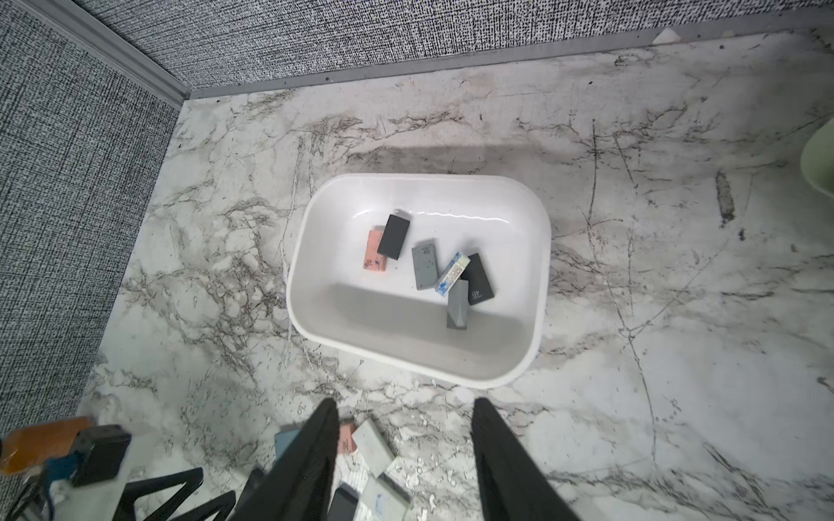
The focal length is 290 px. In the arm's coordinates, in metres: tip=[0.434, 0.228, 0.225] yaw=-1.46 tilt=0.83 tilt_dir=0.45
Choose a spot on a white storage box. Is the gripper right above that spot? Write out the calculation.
White storage box: pixel (544, 270)
Going straight down, the gripper lands at: (472, 381)
Error right in the image ≈ 0.060 m
Error up in the image ≈ 0.076 m
Image right, in the arm's axes = (cos(yaw), sin(yaw)) = (cos(-1.46), sin(-1.46)) = (0.111, -0.994)
Image up, in the arm's axes = (-sin(yaw), cos(yaw)) = (0.994, 0.111)
Move = error right · image right + error up · image up = 0.060 · (0.111, -0.994) + 0.076 · (0.994, 0.111) = (0.082, -0.051) m
New position = tip + move = (0.434, 0.228) + (0.082, -0.051) = (0.516, 0.177) m
Length of the move = √(0.082² + (-0.051)²) = 0.097 m
Lined up (within 0.02 m)? 0.097 ≥ 0.02, so no
